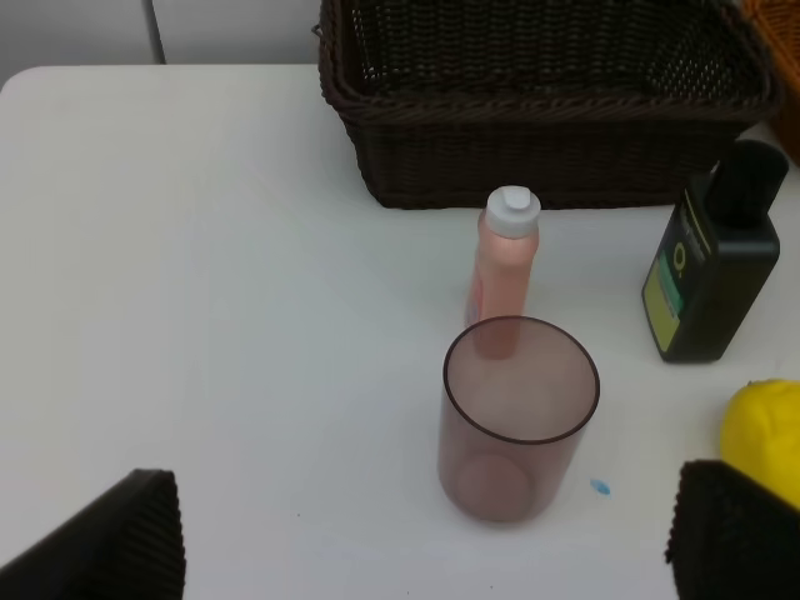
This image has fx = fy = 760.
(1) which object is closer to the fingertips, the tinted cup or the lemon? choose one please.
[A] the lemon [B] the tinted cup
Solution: B
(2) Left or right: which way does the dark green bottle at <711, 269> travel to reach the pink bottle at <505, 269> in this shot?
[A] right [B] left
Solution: B
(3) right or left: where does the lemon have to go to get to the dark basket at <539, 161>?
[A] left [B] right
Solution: A
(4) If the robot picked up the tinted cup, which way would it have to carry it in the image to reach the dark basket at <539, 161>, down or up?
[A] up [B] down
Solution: A
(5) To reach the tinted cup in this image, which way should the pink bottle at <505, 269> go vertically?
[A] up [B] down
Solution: B
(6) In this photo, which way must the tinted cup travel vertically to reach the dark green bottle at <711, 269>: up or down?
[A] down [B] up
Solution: B
